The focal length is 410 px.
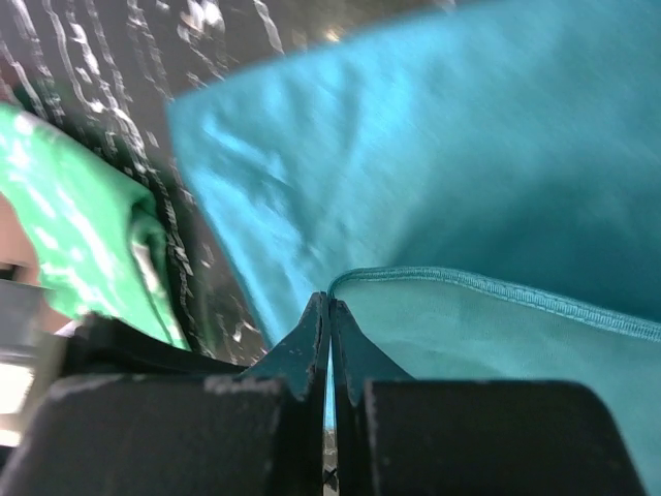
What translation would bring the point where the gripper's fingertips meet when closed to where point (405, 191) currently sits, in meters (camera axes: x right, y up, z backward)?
(0.029, 0.043, -0.009)

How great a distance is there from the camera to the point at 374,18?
0.133 m

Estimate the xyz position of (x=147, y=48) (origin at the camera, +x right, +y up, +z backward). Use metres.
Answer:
(-0.100, 0.109, -0.213)

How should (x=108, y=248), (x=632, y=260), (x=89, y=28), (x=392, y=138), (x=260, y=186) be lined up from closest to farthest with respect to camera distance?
1. (x=632, y=260)
2. (x=392, y=138)
3. (x=260, y=186)
4. (x=89, y=28)
5. (x=108, y=248)

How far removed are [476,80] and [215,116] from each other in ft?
0.393

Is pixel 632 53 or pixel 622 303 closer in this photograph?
pixel 632 53

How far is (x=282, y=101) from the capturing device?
168 millimetres

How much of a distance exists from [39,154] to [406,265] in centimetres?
31.5

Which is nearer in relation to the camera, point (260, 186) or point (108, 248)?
point (260, 186)

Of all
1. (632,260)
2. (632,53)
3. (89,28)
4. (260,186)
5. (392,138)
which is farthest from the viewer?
(89,28)

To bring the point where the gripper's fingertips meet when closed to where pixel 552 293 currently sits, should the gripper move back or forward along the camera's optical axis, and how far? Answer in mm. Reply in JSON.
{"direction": "back", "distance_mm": 18}

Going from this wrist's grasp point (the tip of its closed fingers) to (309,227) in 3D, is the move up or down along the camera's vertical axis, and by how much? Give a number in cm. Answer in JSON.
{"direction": "up", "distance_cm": 3.1}

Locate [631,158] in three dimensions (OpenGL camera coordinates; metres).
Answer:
(0.082, 0.026, -0.110)

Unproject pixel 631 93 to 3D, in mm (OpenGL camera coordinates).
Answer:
(77, 41, -104)

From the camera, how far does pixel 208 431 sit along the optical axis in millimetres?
32

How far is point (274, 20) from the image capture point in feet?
0.515

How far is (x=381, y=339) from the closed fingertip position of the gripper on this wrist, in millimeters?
28

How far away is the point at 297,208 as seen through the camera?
196 mm

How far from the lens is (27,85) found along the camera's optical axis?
331mm

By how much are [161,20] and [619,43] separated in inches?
7.55

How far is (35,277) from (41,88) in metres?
0.254

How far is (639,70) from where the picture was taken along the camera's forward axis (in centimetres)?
10.1

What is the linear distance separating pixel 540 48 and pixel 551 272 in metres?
0.071

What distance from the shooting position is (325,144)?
0.168m

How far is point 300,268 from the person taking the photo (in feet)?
0.709

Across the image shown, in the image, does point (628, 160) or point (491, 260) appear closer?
point (628, 160)

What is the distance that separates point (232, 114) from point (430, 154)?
94 millimetres
